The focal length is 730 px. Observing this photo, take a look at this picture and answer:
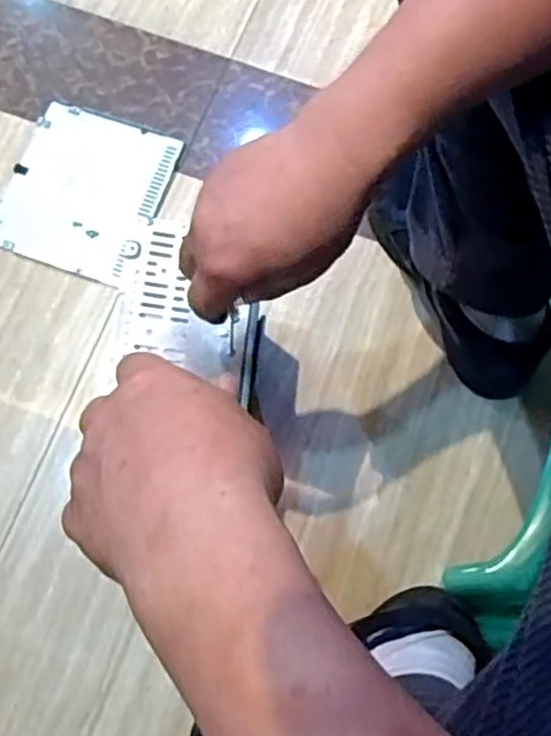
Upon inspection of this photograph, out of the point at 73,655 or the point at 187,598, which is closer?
the point at 187,598

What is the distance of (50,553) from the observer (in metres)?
0.674

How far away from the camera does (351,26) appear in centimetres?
83.7

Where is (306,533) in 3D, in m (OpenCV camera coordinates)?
(0.028, 0.155, 0.683)

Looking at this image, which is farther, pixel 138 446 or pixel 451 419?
pixel 451 419

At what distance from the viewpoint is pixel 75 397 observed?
0.716m

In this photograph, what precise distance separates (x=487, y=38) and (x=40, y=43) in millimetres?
653

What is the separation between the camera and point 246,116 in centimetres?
80.2

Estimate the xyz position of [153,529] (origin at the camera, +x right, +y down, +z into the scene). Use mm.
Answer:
(-40, 54, 241)

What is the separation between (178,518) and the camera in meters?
0.238

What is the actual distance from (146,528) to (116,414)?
0.065 m

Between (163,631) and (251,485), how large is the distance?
54mm

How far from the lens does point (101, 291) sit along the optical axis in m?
0.739

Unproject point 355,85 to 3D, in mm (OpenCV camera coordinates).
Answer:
(39, -138, 356)

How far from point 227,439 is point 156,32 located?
2.318 ft

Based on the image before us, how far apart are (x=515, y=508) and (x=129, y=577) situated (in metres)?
0.528

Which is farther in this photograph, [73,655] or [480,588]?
[73,655]

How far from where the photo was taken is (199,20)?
83.1cm

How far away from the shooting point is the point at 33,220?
0.764m

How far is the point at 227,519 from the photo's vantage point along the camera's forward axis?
23.4cm

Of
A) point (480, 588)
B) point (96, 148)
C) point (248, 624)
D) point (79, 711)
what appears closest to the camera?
point (248, 624)

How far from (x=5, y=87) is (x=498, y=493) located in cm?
68.0

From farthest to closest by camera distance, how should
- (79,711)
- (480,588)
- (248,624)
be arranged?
(79,711)
(480,588)
(248,624)
